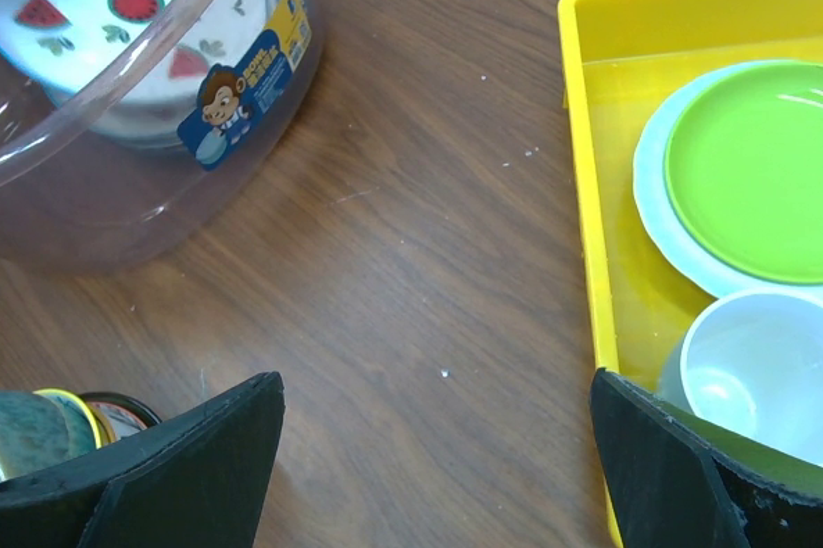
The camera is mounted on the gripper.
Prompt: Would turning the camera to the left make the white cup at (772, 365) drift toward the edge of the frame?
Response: yes

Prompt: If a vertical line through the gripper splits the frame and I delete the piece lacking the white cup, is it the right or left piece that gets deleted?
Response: left

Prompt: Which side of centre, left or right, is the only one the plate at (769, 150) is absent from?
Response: left

